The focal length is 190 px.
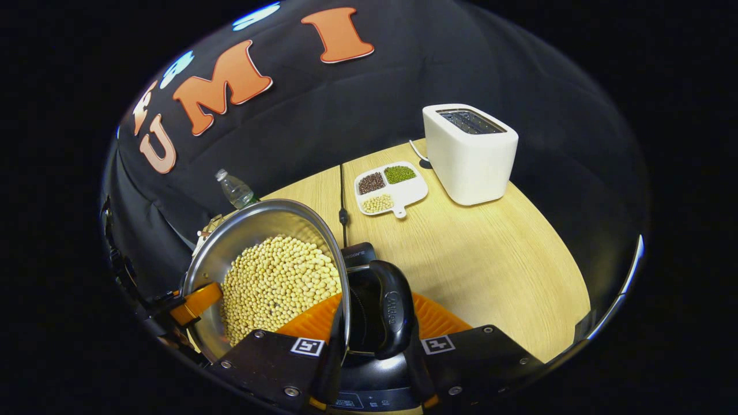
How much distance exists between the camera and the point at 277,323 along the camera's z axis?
0.146 metres

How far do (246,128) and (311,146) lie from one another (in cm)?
22.0

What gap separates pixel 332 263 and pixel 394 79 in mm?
515

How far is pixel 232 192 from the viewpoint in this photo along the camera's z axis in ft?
1.078

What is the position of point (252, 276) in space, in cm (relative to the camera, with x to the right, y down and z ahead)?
(-14.9, 9.3, 18.5)

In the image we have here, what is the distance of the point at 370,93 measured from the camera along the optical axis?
0.402m

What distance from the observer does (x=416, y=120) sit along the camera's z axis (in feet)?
1.604

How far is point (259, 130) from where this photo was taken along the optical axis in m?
0.417

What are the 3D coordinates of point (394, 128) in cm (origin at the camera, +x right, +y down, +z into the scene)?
(7.5, -28.8, 50.5)

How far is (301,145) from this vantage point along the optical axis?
495 mm

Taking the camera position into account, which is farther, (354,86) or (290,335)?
(354,86)

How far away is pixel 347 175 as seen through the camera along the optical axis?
40.7cm

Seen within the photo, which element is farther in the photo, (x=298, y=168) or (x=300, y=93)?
(x=298, y=168)

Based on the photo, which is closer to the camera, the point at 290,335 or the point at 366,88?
the point at 290,335

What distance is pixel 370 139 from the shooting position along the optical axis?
1.721ft

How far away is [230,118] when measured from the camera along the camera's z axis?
13.85 inches

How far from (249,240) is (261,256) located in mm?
33

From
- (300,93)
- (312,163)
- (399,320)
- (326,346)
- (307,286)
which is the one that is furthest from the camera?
(312,163)

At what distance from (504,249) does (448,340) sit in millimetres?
206

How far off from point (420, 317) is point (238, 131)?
62.2 centimetres

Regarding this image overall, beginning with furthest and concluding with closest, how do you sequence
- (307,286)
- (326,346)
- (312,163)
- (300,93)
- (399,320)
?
(312,163) > (300,93) > (307,286) > (399,320) > (326,346)

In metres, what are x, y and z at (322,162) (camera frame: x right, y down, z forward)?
(-0.152, -0.181, 0.560)

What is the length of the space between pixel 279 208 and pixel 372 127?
0.429m
